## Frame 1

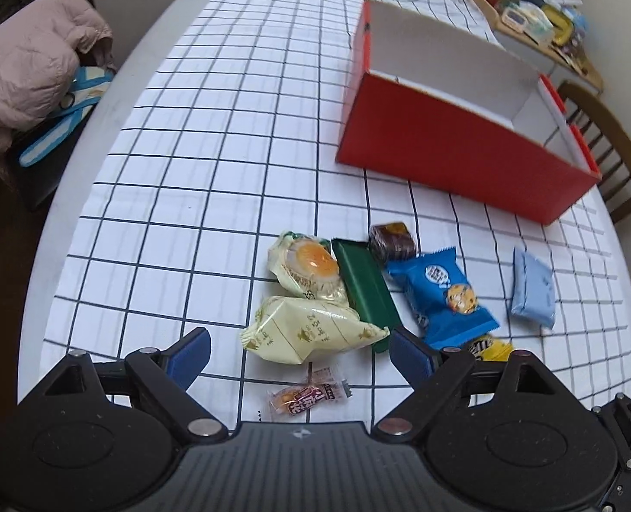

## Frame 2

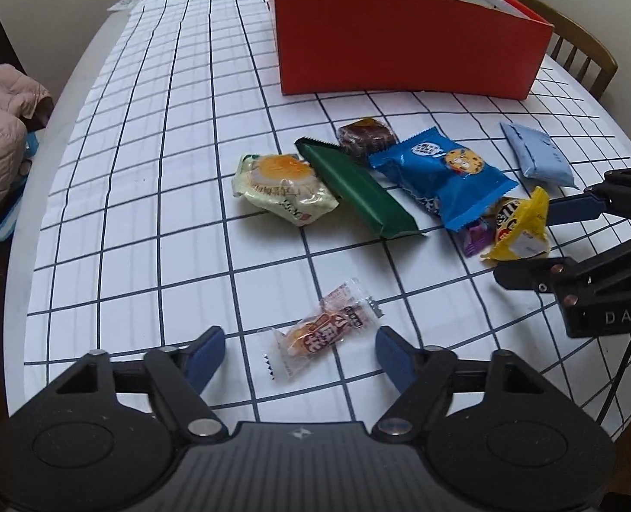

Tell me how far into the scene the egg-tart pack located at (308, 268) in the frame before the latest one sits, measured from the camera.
The camera is 8.6 inches from the egg-tart pack located at (308, 268) in the frame before the latest one.

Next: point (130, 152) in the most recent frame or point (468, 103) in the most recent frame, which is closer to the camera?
It's point (130, 152) in the most recent frame.

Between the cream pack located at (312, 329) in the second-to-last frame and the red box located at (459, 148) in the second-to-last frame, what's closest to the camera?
That's the cream pack.

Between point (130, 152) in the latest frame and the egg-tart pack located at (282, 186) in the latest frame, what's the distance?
My estimate is 6.4 inches.

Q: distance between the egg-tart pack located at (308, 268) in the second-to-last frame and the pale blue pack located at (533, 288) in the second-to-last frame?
Somewhere around 8.9 inches.

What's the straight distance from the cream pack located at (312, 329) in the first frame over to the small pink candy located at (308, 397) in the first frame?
Straight line: 2.2 inches.

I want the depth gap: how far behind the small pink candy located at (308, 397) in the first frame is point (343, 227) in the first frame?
I'd say 3.0 inches.

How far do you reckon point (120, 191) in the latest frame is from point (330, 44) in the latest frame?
Around 8.1 inches, point to point.

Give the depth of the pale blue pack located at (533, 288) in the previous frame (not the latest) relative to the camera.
About 10.4 inches.

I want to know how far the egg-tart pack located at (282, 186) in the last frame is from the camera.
The egg-tart pack located at (282, 186) in the last frame sits about 7.0 inches away.

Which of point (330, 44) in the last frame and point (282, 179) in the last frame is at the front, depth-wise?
That would be point (282, 179) in the last frame.

